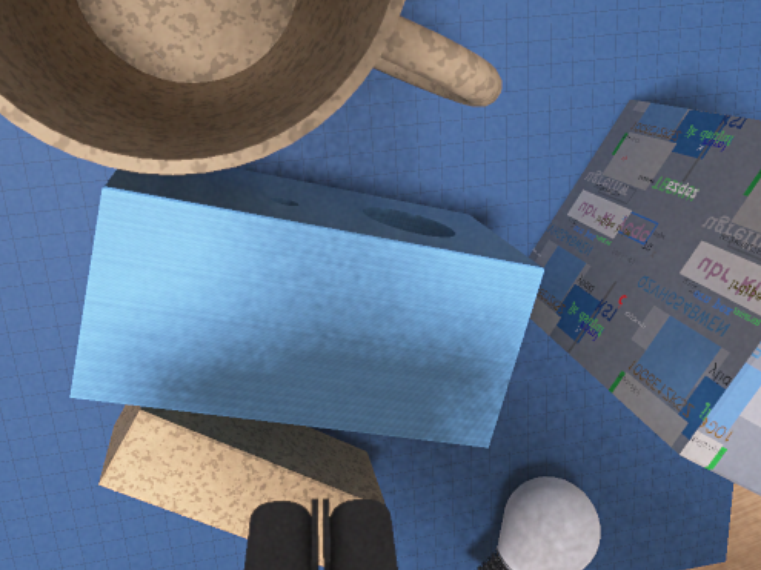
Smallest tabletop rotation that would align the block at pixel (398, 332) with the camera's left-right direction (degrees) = 14
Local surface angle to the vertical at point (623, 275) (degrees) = 0
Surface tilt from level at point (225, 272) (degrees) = 0
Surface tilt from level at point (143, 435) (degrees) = 0
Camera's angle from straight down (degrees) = 24
